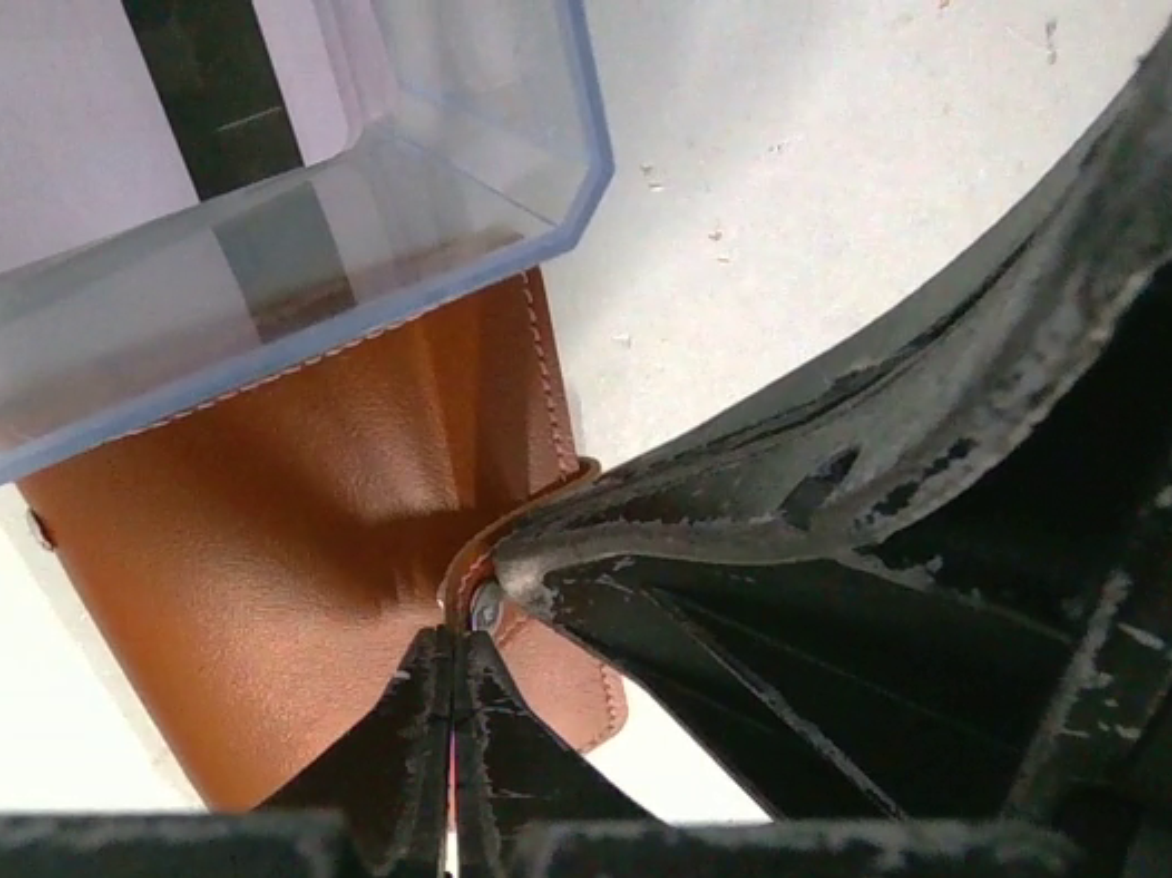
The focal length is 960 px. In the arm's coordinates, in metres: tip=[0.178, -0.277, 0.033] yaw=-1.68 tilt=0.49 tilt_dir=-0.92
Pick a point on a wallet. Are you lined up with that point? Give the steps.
Wallet: at (272, 529)
Going straight down, the gripper lands at: (429, 615)
Error right in the picture ≈ -0.023 m
Error up in the picture ≈ 0.021 m
Picture right, in the arm's axes = (cos(yaw), sin(yaw)) = (cos(-1.68), sin(-1.68)) = (-0.109, -0.994)
Picture up, in the arm's axes = (-sin(yaw), cos(yaw)) = (0.994, -0.109)
Move = error right · picture right + error up · picture up = -0.023 · (-0.109, -0.994) + 0.021 · (0.994, -0.109) = (0.023, 0.021) m
New position = tip + move = (0.178, -0.277) + (0.023, 0.021) = (0.201, -0.256) m
Length of the move = √(0.023² + 0.021²) = 0.031 m
Lined up (within 0.02 m)? 0.031 ≥ 0.02, so no
